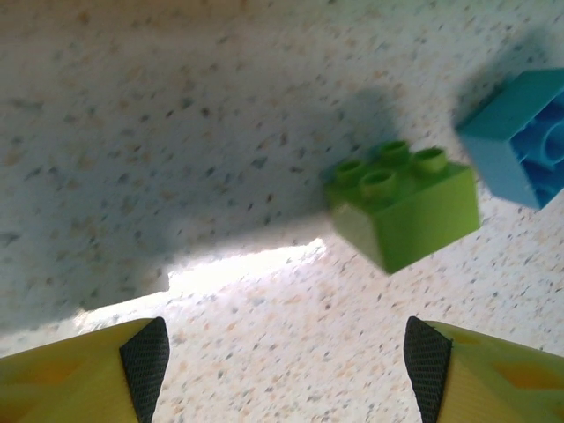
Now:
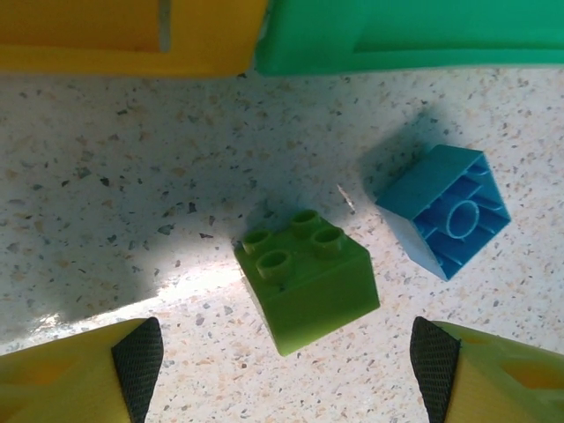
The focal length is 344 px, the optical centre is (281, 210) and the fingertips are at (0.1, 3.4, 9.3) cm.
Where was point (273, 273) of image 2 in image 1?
[380, 190]
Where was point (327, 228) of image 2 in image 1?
[424, 149]
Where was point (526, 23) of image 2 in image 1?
out of view
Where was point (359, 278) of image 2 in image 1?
[461, 195]
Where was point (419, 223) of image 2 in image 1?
[514, 144]
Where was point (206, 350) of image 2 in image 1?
[293, 289]
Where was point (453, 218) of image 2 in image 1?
[548, 141]
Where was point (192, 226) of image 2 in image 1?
[283, 160]
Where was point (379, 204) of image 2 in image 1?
[464, 134]
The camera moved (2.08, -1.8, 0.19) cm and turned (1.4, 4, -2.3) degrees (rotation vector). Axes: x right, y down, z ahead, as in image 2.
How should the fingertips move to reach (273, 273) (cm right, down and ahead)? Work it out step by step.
In image 1: (380, 190)
Lens distortion: small
Corrected for the turn = (380, 190) rotated by (-1.4, -4, 2.3) degrees = (355, 202)
Disparity in x = 355 - 273 = 82 px
Pixels from centre = 355 - 281 = 74 px
Depth = (focal length * move right - pixels from centre * move ahead) / disparity = (344 * 2.08 - 74 * 0.19) / 82 = (715.52 - 14.06) / 82 = 701.46 / 82 = 8.6 cm
Right of the camera = (x - centre x) * depth / focal length = (273 - 281) * 8.6 / 344 = -0.2 cm
Down from the camera = (y - centre y) * depth / focal length = (273 - 210) * 8.6 / 344 = 1.6 cm
Offset = (right, down, depth) - fingertips = (-0.2, 1.6, 8.6) - (0.1, 3.4, 9.3) = (-0.3, -1.8, -0.7) cm
Is that point where the fingertips would close? no
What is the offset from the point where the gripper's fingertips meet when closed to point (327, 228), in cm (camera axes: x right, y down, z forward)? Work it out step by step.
In image 1: (424, 149)
Lens distortion: small
Corrected for the turn = (424, 149) rotated by (-1.4, -4, 2.3) degrees = (398, 164)
Disparity in x = 398 - 327 = 71 px
Pixels from centre = 398 - 281 = 117 px
Depth = (focal length * move right - pixels from centre * move ahead) / disparity = (344 * 2.08 - 117 * 0.19) / 71 = (715.52 - 22.23) / 71 = 693.29 / 71 = 9.8 cm
Right of the camera = (x - centre x) * depth / focal length = (327 - 281) * 9.8 / 344 = 1.3 cm
Down from the camera = (y - centre y) * depth / focal length = (228 - 210) * 9.8 / 344 = 0.5 cm
Offset = (right, down, depth) - fingertips = (1.3, 0.5, 9.8) - (0.1, 3.4, 9.3) = (1.2, -2.9, 0.5) cm
Is that point where the fingertips would close? no
